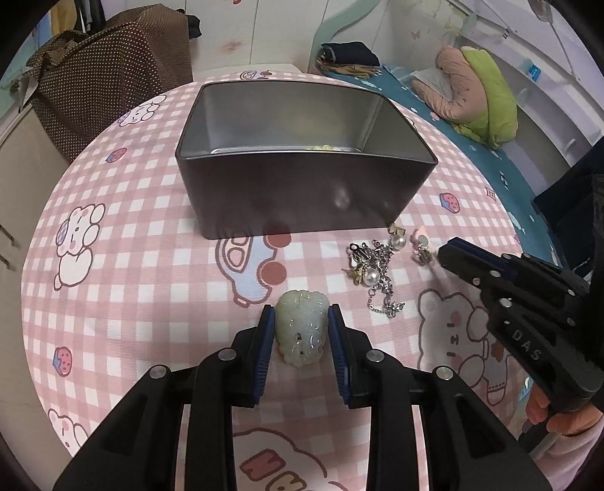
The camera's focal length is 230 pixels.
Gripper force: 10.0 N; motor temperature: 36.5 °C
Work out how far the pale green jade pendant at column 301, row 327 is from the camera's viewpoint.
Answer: 11.9 centimetres
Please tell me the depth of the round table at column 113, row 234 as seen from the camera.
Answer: 13.4 centimetres
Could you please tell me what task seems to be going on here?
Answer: Putting jewelry into a metal tin
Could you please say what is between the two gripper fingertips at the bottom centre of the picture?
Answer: It is a pale, whitish-green carved piece that looks like a jade pendant.
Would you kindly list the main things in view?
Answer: Metal tin, pale carved pendant, silver jewelry, checkered tablecloth, two grippers, a hand, bed, pillows, folded clothes
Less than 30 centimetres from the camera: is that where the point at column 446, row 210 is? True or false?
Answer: true
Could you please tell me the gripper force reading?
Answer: The gripper force reading is 10.0 N.
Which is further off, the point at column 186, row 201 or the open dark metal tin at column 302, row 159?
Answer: the point at column 186, row 201
